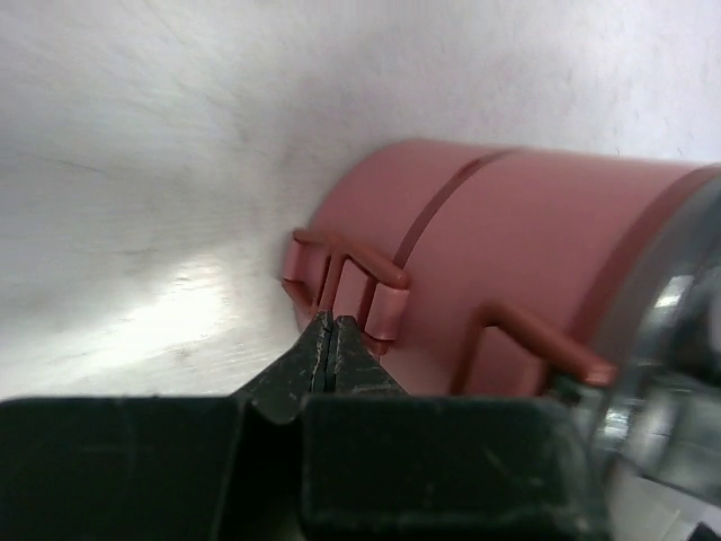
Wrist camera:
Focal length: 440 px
> What's the length of the vector from pixel 398,20 to pixel 410,69? Answer in cm.
Just about 2.2 cm.
> From this vantage point, how far off is pixel 398,20? Answer in cm.
About 20.4 cm from the camera.
> what depth is pixel 304,253 at
Answer in cm.
I'd say 20.1 cm.
> Based on this photo, what's the distance between pixel 304,253 and pixel 468,348? Answer in cm.
My estimate is 10.1 cm.
